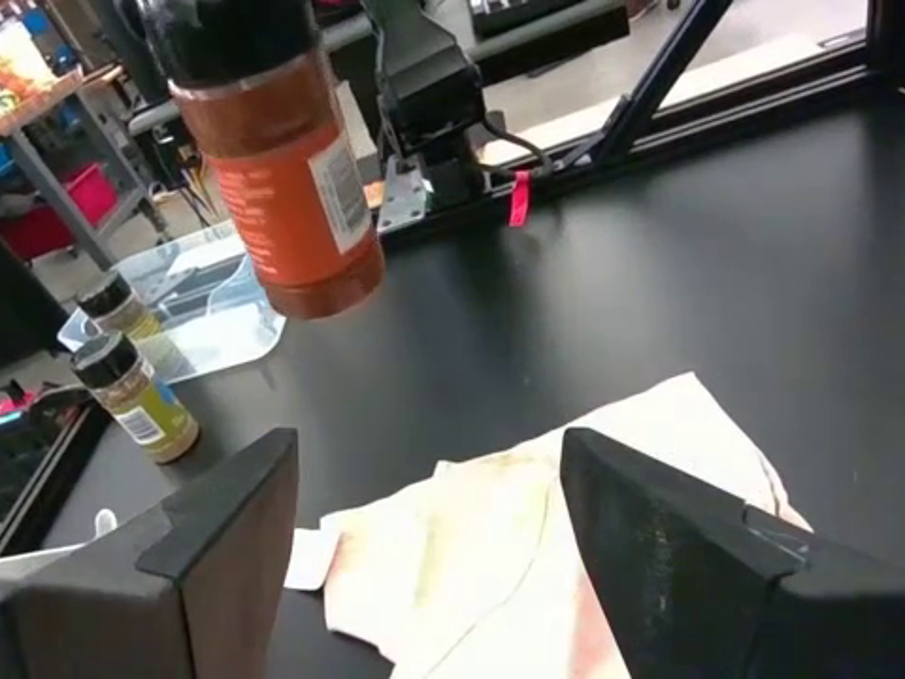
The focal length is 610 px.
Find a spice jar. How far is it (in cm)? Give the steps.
Pixel: (114, 370)
Endpoints: (89, 339), (182, 453)
Apparent size = √((182 − 89)² + (453 − 339)²) = 147 px
Actual size ≈ 11.0 cm
Depth = focal length × actual size / apparent size = 610 × 11.0 / 147 = 45.6 cm
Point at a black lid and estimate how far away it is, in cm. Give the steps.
Pixel: (223, 40)
Endpoints: (149, 44), (315, 44)
Apparent size = 315 − 149 = 166 px
Actual size ≈ 4.4 cm
Depth = focal length × actual size / apparent size = 610 × 4.4 / 166 = 16.2 cm
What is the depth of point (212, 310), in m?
0.525
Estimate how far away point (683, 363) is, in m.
0.354
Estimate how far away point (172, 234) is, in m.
3.394
